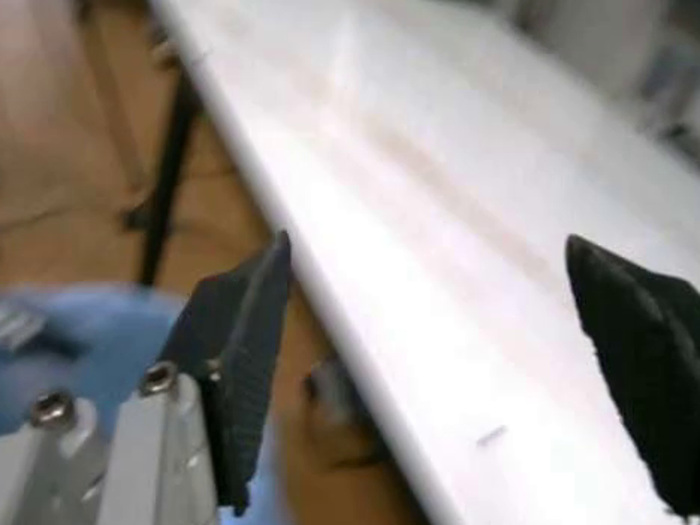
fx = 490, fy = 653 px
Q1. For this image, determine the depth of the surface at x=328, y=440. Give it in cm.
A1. Somewhere near 120.0 cm.

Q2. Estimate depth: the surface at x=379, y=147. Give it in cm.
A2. About 45.4 cm from the camera.

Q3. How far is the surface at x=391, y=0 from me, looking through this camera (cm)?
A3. About 84.6 cm.

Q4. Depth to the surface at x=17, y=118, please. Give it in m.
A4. I'd say 1.667 m.

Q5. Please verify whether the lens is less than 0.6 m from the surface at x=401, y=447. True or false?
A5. true

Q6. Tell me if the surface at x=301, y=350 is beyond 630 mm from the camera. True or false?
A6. true

